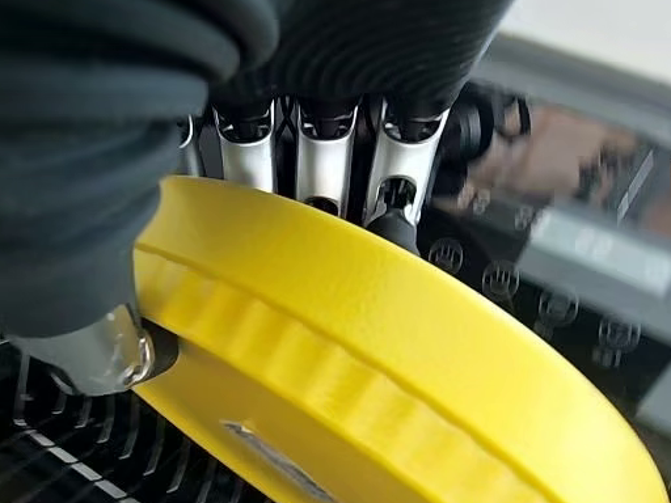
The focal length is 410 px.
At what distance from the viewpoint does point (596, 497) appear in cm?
7.9

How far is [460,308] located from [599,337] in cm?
14.1

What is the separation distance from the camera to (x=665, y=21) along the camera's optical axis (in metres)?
0.15

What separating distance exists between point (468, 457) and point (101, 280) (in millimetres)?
70

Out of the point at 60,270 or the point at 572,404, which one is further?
the point at 572,404

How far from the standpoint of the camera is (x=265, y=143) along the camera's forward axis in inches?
4.82

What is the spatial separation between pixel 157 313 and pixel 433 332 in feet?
0.19

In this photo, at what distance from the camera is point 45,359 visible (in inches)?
2.89

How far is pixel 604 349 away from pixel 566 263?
42mm

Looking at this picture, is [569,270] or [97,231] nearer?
[97,231]

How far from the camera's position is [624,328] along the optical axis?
0.19 meters

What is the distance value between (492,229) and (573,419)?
0.12m

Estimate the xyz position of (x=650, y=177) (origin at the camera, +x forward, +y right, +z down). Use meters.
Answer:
(0.176, 0.119, -0.028)

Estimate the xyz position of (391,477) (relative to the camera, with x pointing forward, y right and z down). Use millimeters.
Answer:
(74, 10, 40)

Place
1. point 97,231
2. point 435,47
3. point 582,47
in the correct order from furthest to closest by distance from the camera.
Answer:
point 582,47
point 435,47
point 97,231

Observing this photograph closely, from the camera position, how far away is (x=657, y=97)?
0.16 metres

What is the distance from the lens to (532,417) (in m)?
0.08

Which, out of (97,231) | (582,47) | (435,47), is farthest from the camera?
(582,47)

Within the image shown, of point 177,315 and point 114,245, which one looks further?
point 177,315

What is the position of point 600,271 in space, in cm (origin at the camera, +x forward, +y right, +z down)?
(18.6, 10.8, 0.9)

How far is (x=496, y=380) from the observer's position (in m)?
0.08

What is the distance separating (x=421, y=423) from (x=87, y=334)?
0.06 metres

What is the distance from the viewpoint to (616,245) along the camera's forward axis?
0.601ft
